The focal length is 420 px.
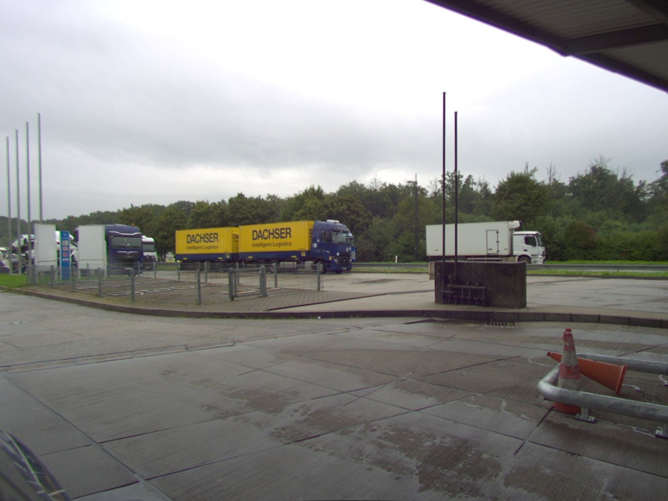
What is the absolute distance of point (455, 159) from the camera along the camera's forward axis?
10.0 metres

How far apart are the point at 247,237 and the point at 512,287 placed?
28.8 m

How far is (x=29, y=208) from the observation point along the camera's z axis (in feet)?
91.1

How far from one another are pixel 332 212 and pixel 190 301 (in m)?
40.9

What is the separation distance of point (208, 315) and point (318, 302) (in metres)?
2.90

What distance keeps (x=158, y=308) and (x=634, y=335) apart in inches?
425

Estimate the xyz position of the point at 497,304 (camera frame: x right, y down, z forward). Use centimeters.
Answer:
(385, 124, 966)

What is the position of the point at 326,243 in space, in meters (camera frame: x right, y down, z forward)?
(-0.55, -0.51, 30.85)

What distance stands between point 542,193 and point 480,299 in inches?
1474

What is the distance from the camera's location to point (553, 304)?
1074 centimetres

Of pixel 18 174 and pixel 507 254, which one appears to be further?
pixel 507 254

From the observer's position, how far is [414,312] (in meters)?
9.46

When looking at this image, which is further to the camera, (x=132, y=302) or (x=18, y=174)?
(x=18, y=174)

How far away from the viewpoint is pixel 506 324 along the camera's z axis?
28.6 feet

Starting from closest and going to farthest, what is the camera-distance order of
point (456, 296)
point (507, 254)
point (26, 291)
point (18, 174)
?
point (456, 296) → point (26, 291) → point (18, 174) → point (507, 254)

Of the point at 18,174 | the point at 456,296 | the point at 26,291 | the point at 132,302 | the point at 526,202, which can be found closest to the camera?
the point at 456,296

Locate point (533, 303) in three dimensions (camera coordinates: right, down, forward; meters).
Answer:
(5.07, 1.31, 10.39)

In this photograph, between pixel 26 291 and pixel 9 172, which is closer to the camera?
pixel 26 291

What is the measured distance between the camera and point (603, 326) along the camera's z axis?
25.2 ft

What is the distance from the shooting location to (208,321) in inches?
386

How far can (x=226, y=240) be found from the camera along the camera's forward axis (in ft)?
122

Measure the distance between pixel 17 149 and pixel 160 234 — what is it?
40.0 meters

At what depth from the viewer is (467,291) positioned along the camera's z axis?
1012 centimetres
